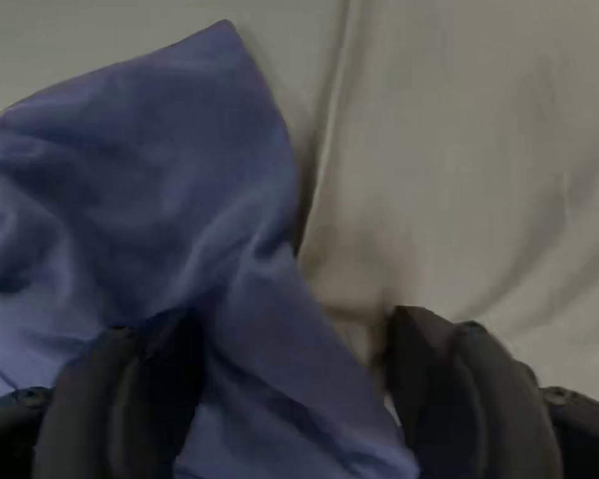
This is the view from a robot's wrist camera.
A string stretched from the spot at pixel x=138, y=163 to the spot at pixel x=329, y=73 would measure 8 cm.
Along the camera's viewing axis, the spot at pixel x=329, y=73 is 13 cm out.
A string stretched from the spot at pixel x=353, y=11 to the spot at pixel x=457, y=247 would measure 11 cm.
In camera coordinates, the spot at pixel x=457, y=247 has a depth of 11 cm.
